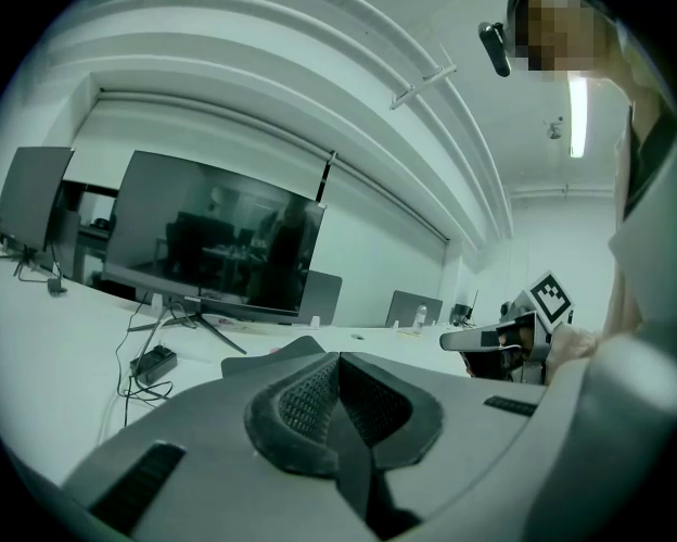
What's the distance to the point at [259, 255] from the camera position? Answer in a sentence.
Seen from the camera, the point at [259, 255] lies at a depth of 0.43 m.

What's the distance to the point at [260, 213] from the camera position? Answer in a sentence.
Seen from the camera, the point at [260, 213] lies at a depth of 0.42 m.

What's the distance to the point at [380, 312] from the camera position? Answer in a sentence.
Seen from the camera, the point at [380, 312] lies at a depth of 1.34 m.

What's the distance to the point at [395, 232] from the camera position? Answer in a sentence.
Seen from the camera, the point at [395, 232] lies at a depth of 1.37 m.

